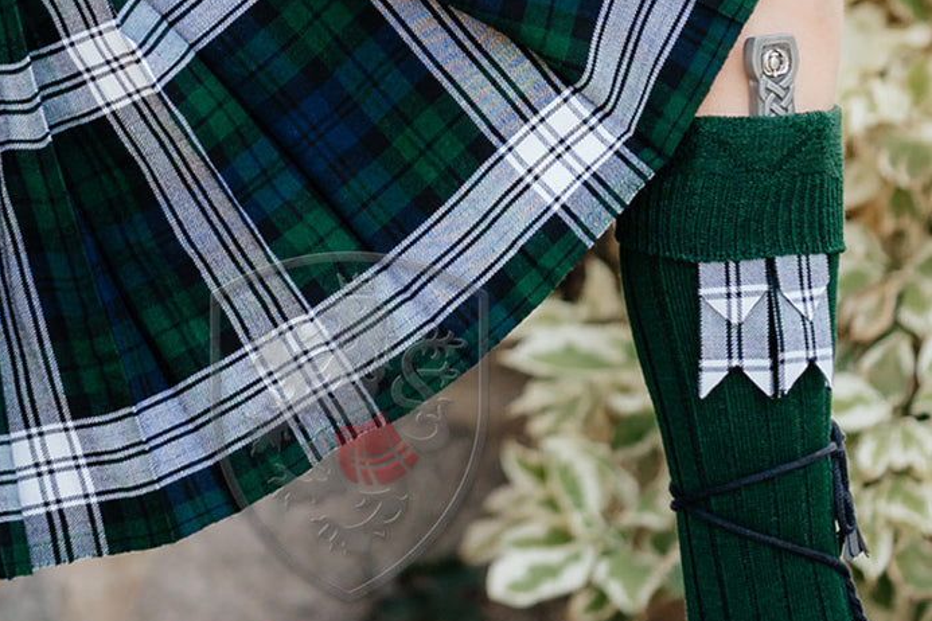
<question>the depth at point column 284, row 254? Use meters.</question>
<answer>About 1.717 m</answer>
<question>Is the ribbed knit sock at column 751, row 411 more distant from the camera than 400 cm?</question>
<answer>No</answer>
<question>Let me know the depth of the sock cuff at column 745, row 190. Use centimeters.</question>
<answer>About 168.3 cm</answer>
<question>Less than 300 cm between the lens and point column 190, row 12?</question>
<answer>Yes</answer>
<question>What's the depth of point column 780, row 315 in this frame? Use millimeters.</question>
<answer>About 1691 mm</answer>
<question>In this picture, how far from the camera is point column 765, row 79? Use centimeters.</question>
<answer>About 169.3 cm</answer>
